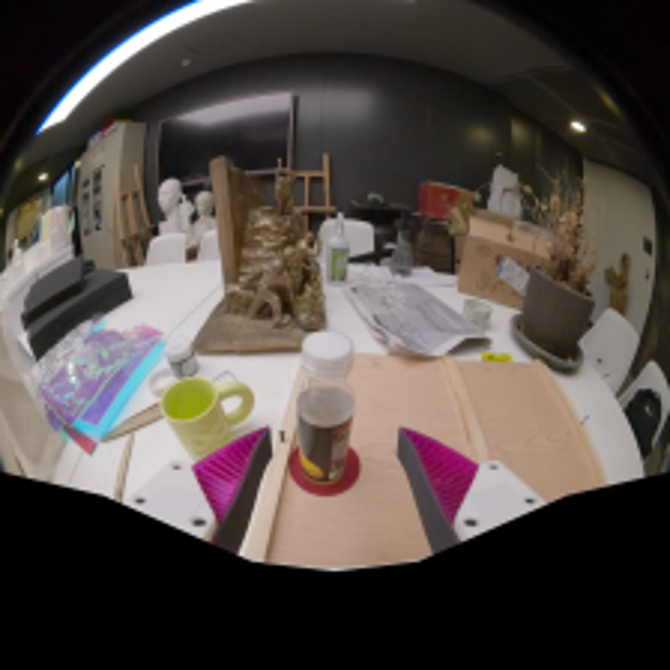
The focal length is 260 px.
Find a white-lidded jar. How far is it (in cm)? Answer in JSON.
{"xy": [327, 402], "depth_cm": 20.9}
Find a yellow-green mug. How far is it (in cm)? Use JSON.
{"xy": [207, 423], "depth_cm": 25.6}
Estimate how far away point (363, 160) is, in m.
1.970
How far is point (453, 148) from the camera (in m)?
1.821
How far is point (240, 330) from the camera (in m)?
0.517
